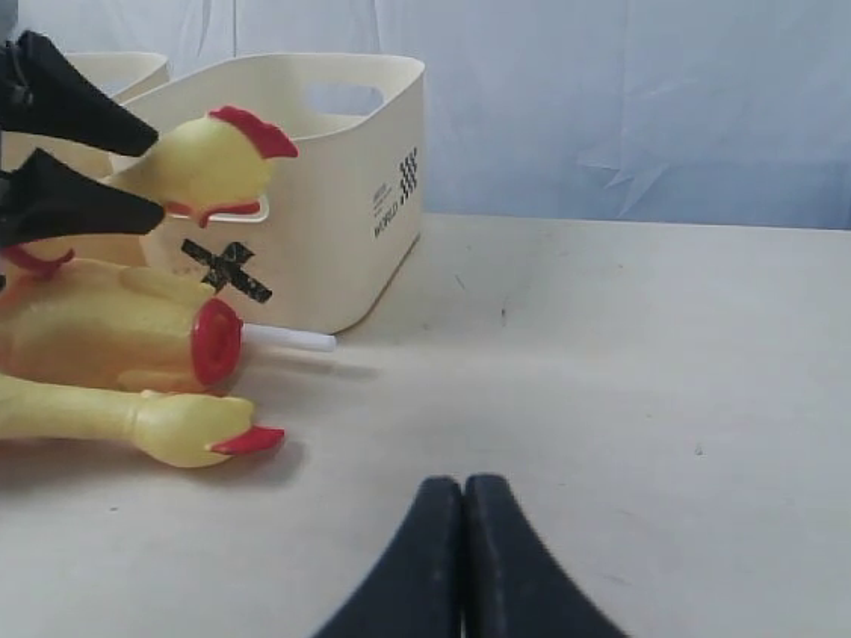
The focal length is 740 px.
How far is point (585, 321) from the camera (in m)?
0.53
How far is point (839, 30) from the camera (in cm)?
66.7
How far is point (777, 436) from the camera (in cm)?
41.8
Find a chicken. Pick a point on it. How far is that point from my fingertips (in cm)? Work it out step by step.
Where the fingertips would meet: pixel (459, 529), depth ≈ 12.0 cm
Chicken: pixel (209, 167), depth ≈ 37.2 cm
Ahead = object depth − fingertip depth = 37.2 − 12.0 = 25.2 cm
Right of the fingertips ≈ -12.5 cm
Down from the fingertips ≈ -11.3 cm
Straight-line distance = √(ahead² + right² + down²) = √(25.2² + (-12.5)² + (-11.3)²) = 30.3 cm
